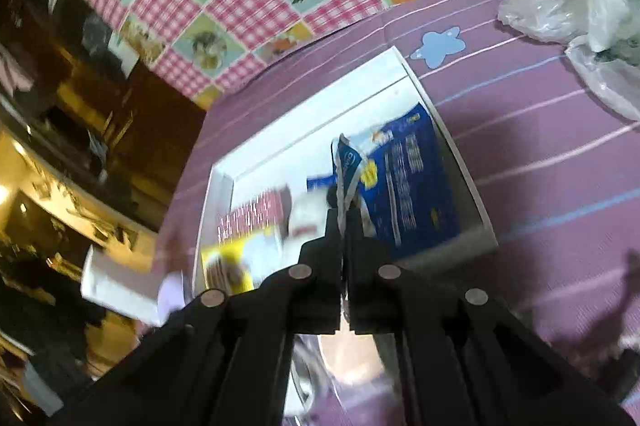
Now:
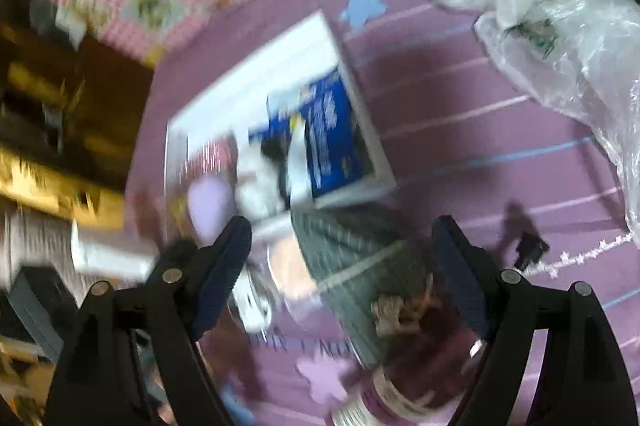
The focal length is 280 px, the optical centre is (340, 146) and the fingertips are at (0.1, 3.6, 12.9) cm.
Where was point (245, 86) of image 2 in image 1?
[306, 132]
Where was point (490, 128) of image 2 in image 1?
[597, 166]
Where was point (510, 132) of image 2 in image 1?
[619, 168]
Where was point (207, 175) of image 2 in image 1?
[253, 227]
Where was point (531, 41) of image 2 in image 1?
[625, 62]
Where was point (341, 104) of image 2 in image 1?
[426, 147]
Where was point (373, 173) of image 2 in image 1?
[477, 227]
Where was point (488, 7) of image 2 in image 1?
[577, 31]
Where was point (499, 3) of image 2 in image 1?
[591, 20]
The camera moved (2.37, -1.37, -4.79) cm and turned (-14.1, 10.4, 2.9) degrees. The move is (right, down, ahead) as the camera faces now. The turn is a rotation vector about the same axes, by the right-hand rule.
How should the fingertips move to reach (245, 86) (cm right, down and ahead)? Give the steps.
Match in image 1: (306, 132)
Lens distortion: too large to triangulate
Estimated depth ~ 33.5 cm
Right of the camera ~ -12.0 cm
Down from the camera ~ -7.7 cm
Offset = (right, down, depth) - fingertips = (-12.0, -7.7, 33.5) - (0.1, 3.6, 12.9) = (-12.1, -11.3, 20.6) cm
Between the fingers? no
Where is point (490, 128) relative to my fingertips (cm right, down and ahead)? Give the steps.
Match in image 1: (597, 166)
Lens distortion: too large to triangulate
Estimated depth ~ 19.3 cm
Right of the camera ~ 11.6 cm
Down from the camera ~ -1.4 cm
Offset = (right, down, depth) - fingertips = (11.6, -1.4, 19.3) - (0.1, 3.6, 12.9) = (11.5, -5.0, 6.4) cm
Between the fingers? no
